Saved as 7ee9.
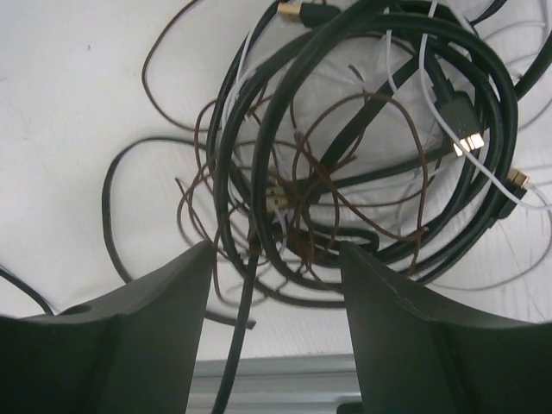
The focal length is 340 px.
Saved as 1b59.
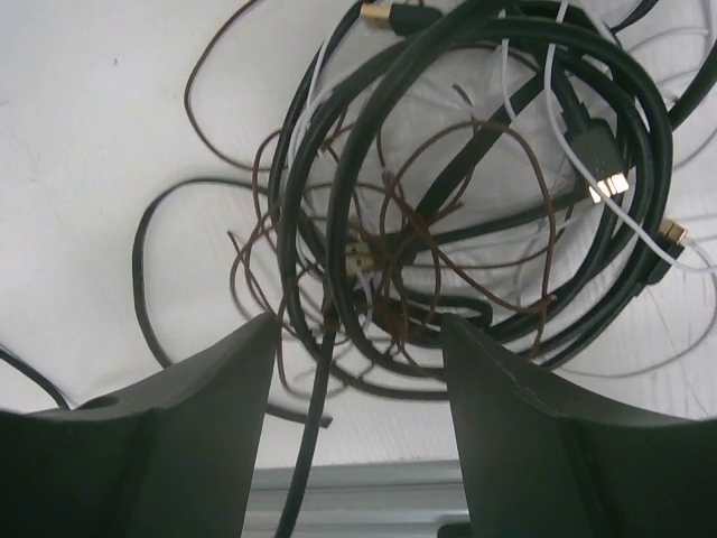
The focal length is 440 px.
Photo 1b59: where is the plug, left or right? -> right
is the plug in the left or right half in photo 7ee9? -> right
